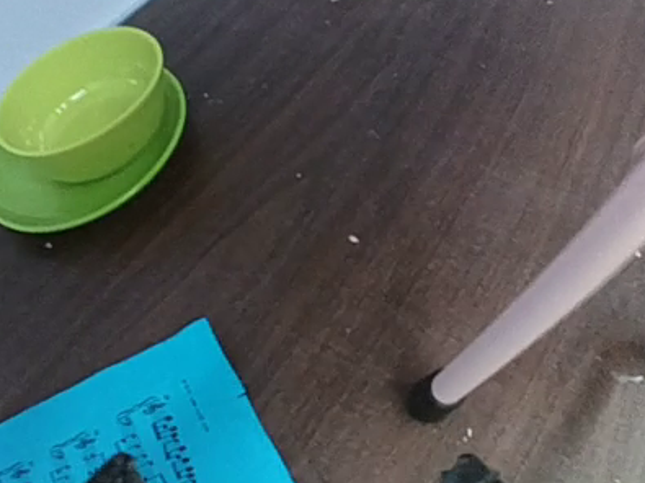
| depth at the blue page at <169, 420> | 23.7 cm. |
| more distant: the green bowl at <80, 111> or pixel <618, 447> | The green bowl at <80, 111>. |
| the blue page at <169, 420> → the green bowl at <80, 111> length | 21.5 cm. |
